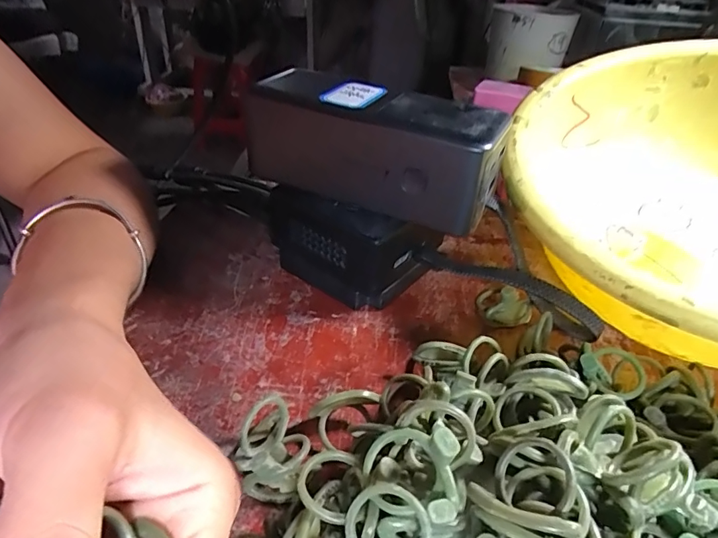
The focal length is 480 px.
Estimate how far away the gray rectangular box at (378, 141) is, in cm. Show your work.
Endpoints: (245, 114), (497, 178)
Physical size ≈ 13.2 cm
Size in the image = √((497 − 245)² + (178 − 114)²) = 260 px
Depth = focal length × physical size / size in the image = 480 × 13.2 / 260 = 24.4 cm
